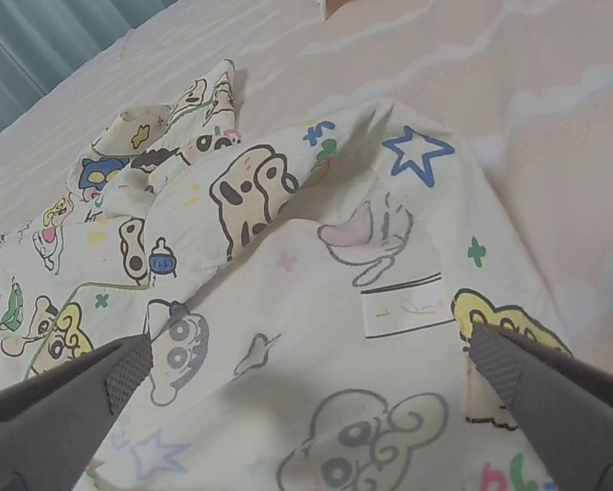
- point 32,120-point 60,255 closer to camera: point 60,255
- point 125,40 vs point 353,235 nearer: point 353,235
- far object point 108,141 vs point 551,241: point 108,141
